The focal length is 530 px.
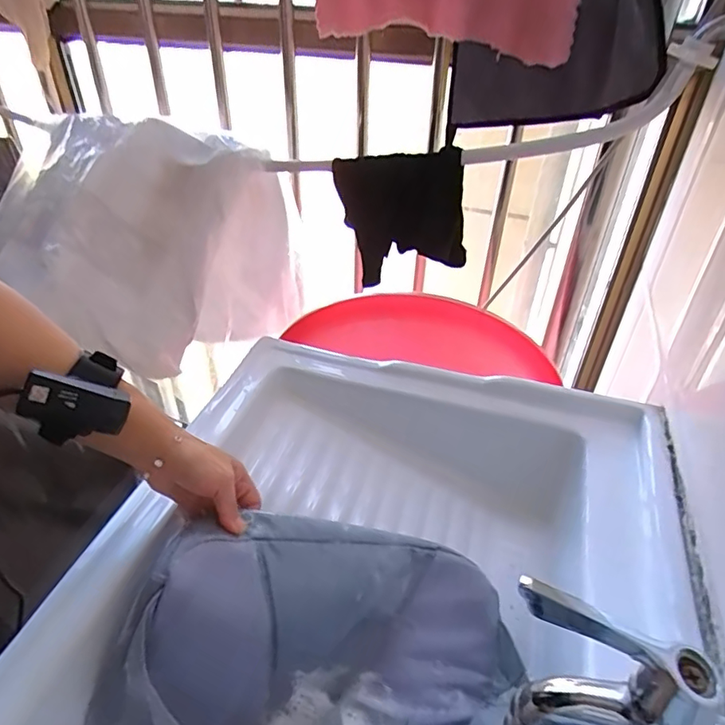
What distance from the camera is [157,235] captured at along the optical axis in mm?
748

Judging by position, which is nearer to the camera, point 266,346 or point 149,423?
point 149,423

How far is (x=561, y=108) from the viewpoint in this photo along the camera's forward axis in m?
0.683

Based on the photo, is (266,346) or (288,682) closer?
(288,682)

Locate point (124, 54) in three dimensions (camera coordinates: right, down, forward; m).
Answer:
(-0.390, -0.505, 0.873)

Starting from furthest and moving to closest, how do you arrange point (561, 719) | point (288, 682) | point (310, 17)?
1. point (310, 17)
2. point (288, 682)
3. point (561, 719)

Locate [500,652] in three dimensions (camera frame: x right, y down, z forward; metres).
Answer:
(0.131, 0.274, 0.503)

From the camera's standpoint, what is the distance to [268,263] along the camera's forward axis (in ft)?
2.699

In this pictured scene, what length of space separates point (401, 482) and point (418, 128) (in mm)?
530

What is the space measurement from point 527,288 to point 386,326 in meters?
0.350

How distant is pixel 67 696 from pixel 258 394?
37.3 centimetres

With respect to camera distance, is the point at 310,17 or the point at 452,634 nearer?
the point at 452,634

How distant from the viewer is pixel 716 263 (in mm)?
759

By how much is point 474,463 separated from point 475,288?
2.357 ft

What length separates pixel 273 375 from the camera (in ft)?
2.312

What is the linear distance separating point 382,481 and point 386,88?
598 mm

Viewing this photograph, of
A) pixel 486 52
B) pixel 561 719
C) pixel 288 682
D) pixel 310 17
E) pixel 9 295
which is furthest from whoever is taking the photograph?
pixel 310 17

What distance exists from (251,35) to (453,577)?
79.8cm

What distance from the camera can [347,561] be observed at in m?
0.486

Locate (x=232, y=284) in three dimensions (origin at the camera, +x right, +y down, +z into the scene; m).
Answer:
(-0.213, -0.129, 0.871)

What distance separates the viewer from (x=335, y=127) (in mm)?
836

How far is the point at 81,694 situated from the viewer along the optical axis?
20.24 inches

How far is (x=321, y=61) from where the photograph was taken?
31.09 inches
